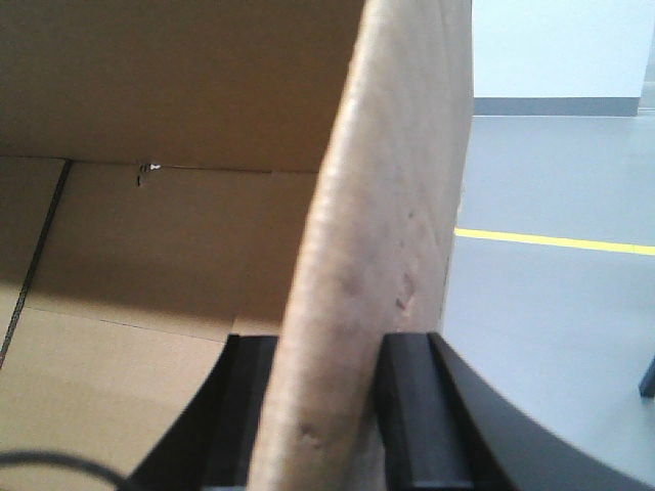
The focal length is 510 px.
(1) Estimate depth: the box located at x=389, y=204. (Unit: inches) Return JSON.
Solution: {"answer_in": 4.1}
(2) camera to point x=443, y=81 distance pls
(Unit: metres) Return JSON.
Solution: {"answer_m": 0.155}
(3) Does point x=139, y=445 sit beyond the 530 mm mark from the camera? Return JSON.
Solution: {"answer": false}
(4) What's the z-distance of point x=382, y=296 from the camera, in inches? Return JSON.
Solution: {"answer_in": 4.1}
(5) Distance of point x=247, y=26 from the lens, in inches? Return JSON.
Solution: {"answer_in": 8.8}
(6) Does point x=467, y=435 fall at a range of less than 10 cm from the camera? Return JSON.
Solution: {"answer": true}
